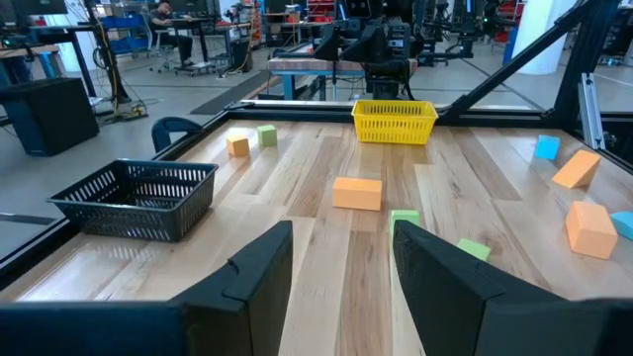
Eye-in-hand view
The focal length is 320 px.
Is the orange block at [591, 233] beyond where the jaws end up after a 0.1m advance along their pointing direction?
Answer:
yes
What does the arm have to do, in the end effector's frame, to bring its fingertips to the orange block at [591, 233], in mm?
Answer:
263 right; 103 down; 185 forward
